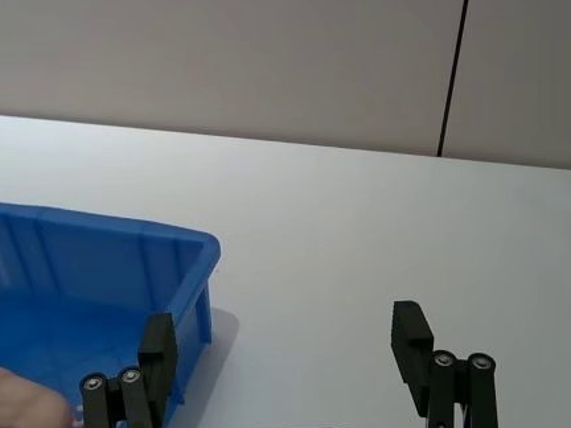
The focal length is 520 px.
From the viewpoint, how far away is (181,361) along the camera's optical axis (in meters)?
0.295

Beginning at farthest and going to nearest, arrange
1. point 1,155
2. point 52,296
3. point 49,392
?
point 1,155 > point 52,296 > point 49,392

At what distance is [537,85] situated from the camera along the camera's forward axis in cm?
48.1

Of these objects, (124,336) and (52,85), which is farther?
(52,85)

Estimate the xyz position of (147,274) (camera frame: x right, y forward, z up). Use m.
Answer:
(-0.088, 0.329, -0.038)

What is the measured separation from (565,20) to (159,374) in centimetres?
45.8

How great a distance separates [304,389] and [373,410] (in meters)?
0.041

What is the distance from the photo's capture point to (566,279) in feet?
1.277

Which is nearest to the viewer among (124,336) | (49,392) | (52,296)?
(49,392)

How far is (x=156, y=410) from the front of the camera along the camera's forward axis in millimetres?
147

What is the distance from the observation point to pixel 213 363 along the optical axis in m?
0.325

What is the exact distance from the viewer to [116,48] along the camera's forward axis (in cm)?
54.1

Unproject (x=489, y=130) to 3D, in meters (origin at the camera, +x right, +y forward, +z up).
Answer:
(0.201, 0.515, 0.083)

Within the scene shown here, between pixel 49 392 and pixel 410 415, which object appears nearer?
pixel 49 392

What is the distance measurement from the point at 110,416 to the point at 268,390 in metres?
0.185

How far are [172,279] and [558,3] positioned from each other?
39.3cm

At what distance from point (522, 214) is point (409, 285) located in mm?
141

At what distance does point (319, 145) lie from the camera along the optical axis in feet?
1.843

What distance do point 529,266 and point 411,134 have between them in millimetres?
188

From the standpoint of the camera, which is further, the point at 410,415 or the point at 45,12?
the point at 45,12

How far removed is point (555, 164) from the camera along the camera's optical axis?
20.54 inches

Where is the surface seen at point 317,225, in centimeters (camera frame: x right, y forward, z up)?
(2.7, 43.7, -0.9)

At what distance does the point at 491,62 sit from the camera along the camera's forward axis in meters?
0.479
